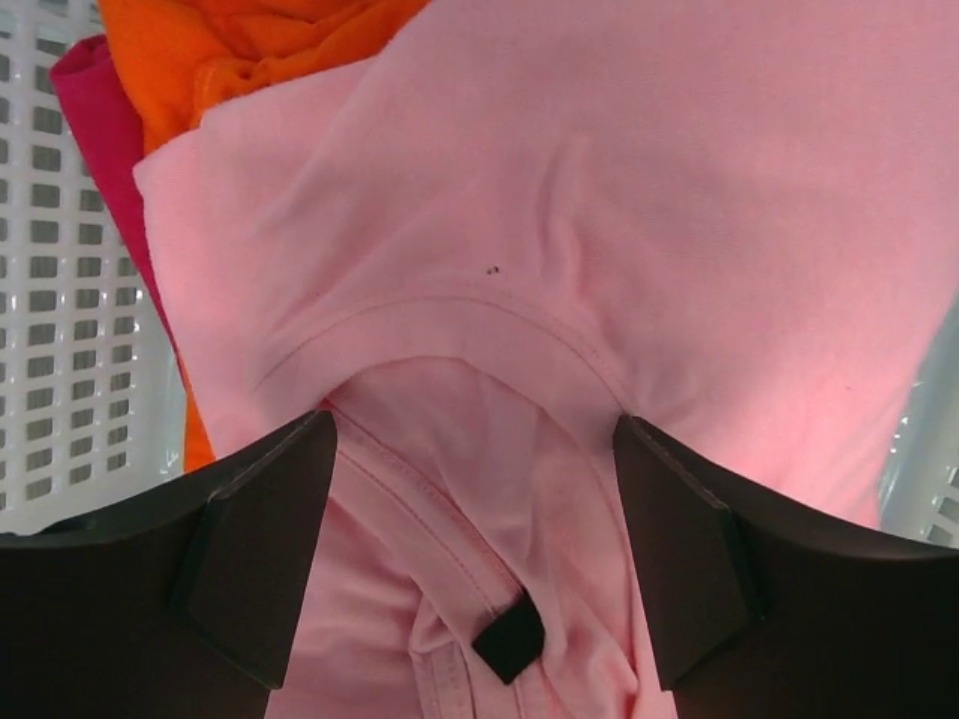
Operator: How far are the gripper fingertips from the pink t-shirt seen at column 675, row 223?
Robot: roughly 6.9 cm
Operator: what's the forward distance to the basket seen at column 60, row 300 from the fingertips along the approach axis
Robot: roughly 4.5 cm
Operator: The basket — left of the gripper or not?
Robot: yes
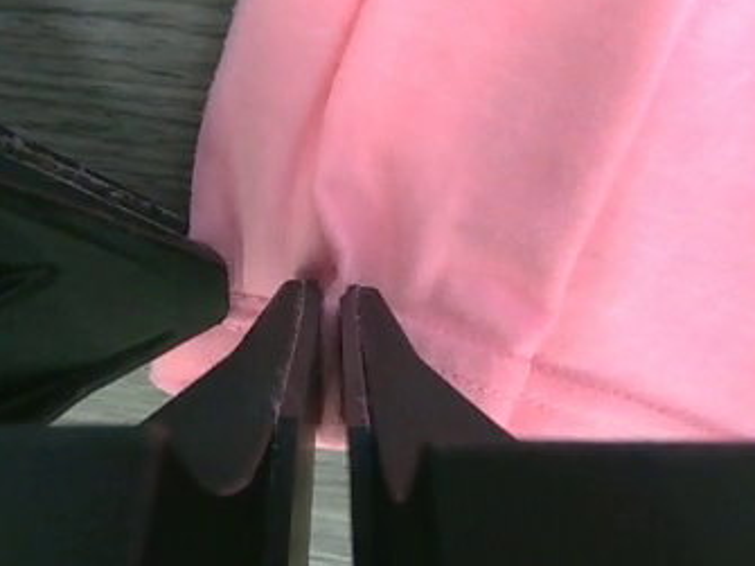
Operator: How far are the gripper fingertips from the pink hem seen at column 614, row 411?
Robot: roughly 5.2 cm
